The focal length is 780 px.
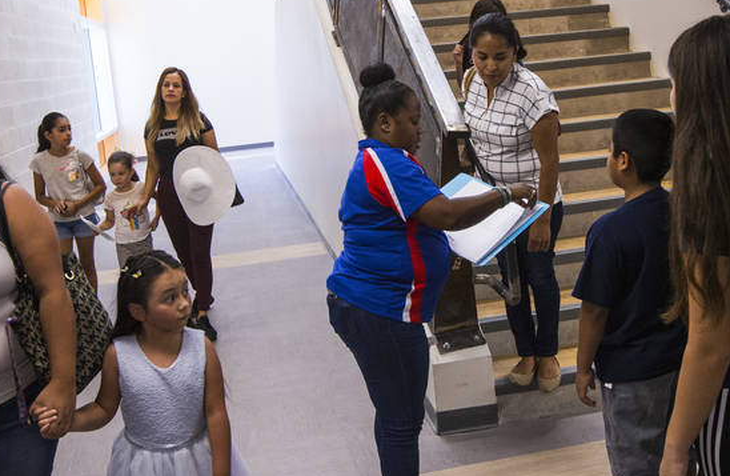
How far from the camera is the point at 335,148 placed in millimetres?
6007

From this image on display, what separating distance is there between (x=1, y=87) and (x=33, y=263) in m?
6.20

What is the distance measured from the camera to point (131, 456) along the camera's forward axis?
2.11 m

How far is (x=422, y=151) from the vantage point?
3.79m

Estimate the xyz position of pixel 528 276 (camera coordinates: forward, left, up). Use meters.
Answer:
(3.40, -0.71, -0.16)

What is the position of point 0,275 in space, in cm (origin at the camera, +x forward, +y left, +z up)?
(182, 83, -8)

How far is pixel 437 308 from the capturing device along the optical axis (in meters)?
3.47

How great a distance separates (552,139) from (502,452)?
4.34 feet

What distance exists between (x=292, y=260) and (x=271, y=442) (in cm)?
306

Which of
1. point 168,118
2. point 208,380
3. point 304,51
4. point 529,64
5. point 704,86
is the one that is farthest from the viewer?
point 304,51

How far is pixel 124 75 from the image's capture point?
588 inches

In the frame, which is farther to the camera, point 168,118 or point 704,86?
point 168,118

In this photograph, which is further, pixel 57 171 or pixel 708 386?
pixel 57 171

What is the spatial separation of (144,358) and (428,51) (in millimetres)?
2198

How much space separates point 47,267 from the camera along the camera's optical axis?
6.15 feet

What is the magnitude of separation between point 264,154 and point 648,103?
10.4 m

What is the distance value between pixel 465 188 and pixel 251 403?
6.70 feet

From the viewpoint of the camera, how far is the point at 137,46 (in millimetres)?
14823

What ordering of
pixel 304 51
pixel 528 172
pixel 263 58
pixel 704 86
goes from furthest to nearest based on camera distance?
pixel 263 58, pixel 304 51, pixel 528 172, pixel 704 86

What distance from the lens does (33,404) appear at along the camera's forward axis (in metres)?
1.90

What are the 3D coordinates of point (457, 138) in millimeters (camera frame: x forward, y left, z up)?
(3245, -393, 426)

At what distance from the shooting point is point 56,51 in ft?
32.1

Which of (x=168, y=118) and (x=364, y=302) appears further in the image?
(x=168, y=118)
